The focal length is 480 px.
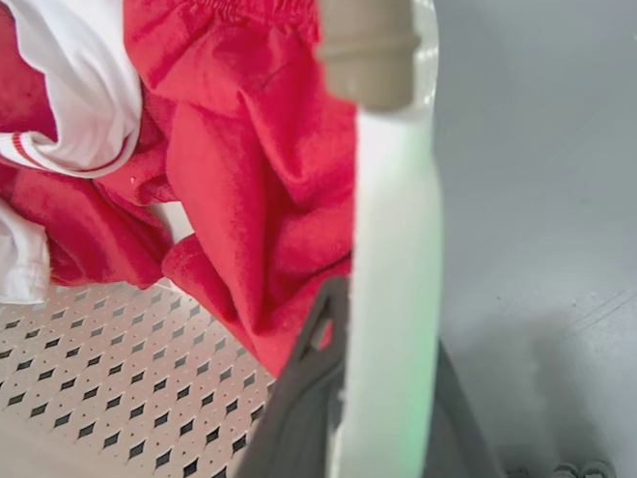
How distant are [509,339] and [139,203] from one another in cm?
26.5

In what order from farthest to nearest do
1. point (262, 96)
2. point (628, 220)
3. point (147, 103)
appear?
point (628, 220), point (147, 103), point (262, 96)

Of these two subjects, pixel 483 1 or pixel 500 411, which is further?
pixel 500 411

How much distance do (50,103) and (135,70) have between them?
1.46 inches

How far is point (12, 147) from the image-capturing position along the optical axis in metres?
0.215

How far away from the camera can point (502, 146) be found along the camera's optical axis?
30.7 centimetres

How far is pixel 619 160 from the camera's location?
283 millimetres

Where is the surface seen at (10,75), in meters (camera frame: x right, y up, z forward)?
(-0.133, 0.070, 0.215)

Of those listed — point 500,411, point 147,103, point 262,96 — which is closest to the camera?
point 262,96

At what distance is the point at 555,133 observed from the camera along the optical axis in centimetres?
29.3

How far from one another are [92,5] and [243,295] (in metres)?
0.132

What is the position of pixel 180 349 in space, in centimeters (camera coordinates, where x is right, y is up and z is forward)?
(-6.8, -5.4, 23.9)

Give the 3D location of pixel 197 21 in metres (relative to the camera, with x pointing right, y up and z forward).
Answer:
(-0.044, 0.080, 0.181)

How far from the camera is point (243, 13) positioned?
178mm

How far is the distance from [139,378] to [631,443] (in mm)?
342

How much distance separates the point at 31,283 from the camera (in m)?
0.240

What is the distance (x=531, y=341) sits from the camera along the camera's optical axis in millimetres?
333

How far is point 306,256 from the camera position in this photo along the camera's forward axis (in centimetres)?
18.5

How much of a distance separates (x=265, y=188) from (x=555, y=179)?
0.209 m

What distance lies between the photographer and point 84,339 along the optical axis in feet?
0.792

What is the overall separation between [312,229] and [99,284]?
143 millimetres

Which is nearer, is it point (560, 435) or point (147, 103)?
point (147, 103)
